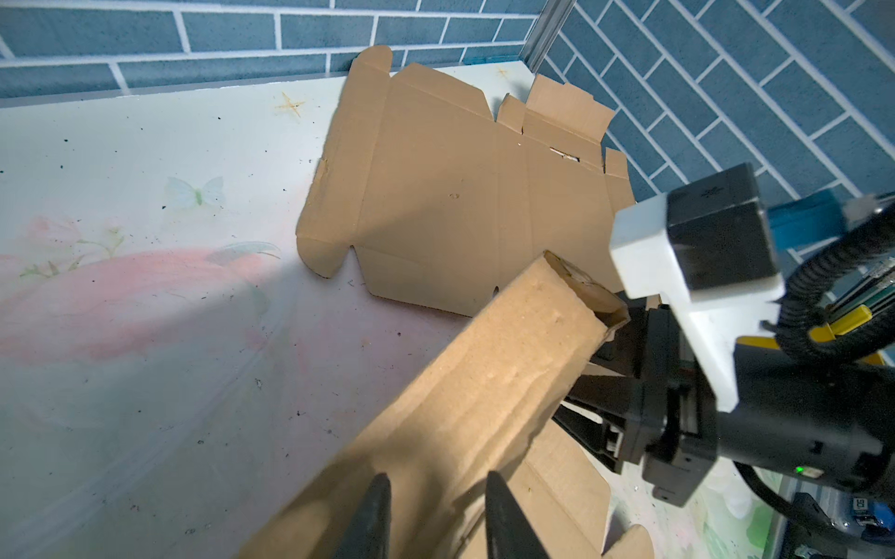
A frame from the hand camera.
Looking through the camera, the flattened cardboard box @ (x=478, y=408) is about 12 centimeters away.
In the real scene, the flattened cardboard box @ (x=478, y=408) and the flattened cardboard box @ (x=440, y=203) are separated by 29 centimeters, point to point.
